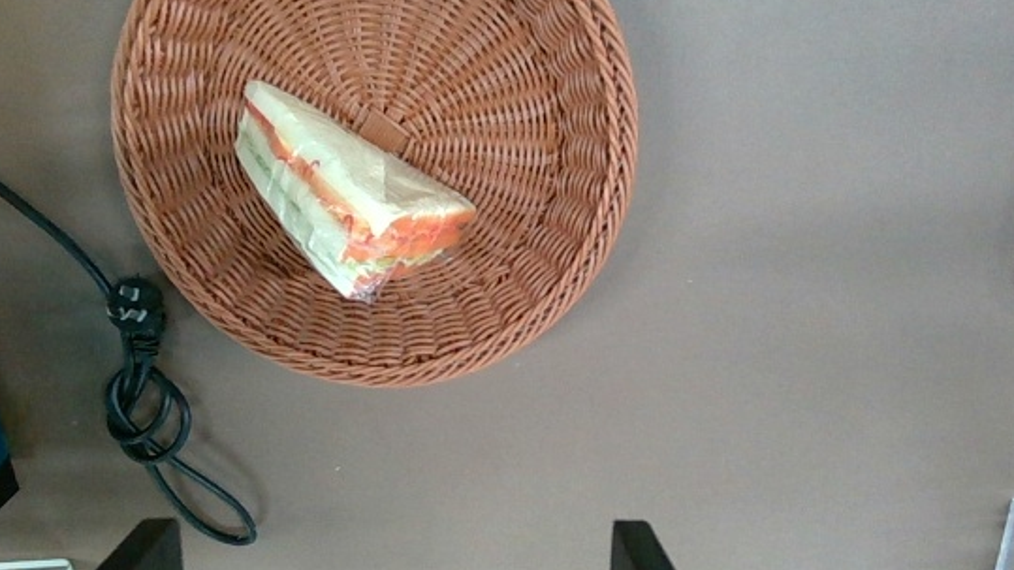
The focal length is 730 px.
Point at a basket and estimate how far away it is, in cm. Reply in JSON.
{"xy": [507, 8], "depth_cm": 41.9}
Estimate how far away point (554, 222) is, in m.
0.45
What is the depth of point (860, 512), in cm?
54.6
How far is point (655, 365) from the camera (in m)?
0.51
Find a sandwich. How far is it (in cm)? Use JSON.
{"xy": [341, 192], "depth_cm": 36.6}
